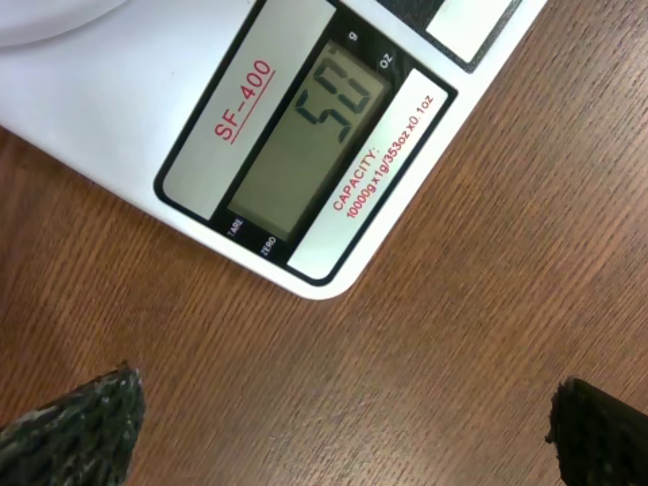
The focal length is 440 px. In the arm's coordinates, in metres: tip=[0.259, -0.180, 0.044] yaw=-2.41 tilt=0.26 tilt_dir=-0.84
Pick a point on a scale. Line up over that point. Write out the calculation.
Scale: at (263, 115)
Spot straight below the gripper: (353, 311)
Error right in the picture ≈ -0.025 m
Error up in the picture ≈ 0.062 m
Picture right, in the arm's axes = (cos(yaw), sin(yaw)) = (cos(-2.41), sin(-2.41)) = (-0.744, -0.668)
Picture up, in the arm's axes = (-sin(yaw), cos(yaw)) = (0.668, -0.744)
Move = error right × picture right + error up × picture up = -0.025 × (-0.744, -0.668) + 0.062 × (0.668, -0.744) = (0.060, -0.029) m
Goal = tip + move = (0.259, -0.180) + (0.060, -0.029) = (0.319, -0.209) m
Distance to move = √(0.060² + (-0.029)²) = 0.067 m
Lined up to begin with (within 0.02 m)? 0.067 ≥ 0.02, so no
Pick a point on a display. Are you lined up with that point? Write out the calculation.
Display: at (342, 92)
Spot straight below the gripper: (353, 311)
Error right in the picture ≈ -0.004 m
Error up in the picture ≈ 0.069 m
Picture right, in the arm's axes = (cos(yaw), sin(yaw)) = (cos(-2.41), sin(-2.41)) = (-0.744, -0.668)
Picture up, in the arm's axes = (-sin(yaw), cos(yaw)) = (0.668, -0.744)
Move = error right × picture right + error up × picture up = -0.004 × (-0.744, -0.668) + 0.069 × (0.668, -0.744) = (0.049, -0.049) m
Goal = tip + move = (0.259, -0.180) + (0.049, -0.049) = (0.308, -0.229) m
Distance to move = √(0.049² + (-0.049)²) = 0.069 m
Lined up (within 0.02 m)? 0.069 ≥ 0.02, so no
